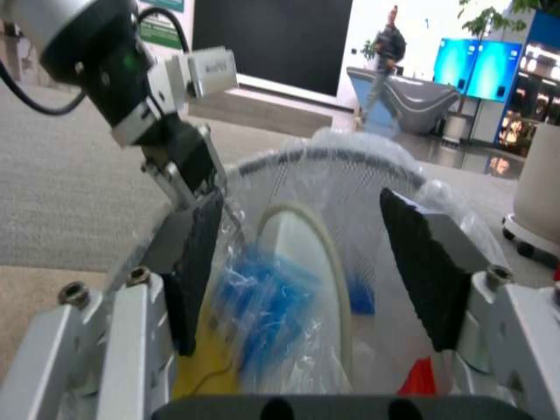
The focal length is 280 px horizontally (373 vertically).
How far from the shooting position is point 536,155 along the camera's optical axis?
1.33 meters

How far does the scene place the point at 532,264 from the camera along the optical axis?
4.286ft

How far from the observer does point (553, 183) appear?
1277 mm

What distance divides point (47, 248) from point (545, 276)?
72.67 inches

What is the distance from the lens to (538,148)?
1.32m

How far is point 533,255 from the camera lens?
4.588 feet

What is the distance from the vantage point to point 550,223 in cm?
130.7

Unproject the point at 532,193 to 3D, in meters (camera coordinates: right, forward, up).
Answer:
(1.241, 1.364, 0.065)

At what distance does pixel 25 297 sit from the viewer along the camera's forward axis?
1.967 ft

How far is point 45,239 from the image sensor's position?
0.78 meters

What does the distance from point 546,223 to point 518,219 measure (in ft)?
0.38

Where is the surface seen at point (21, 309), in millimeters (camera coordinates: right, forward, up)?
(-537, 574, -153)
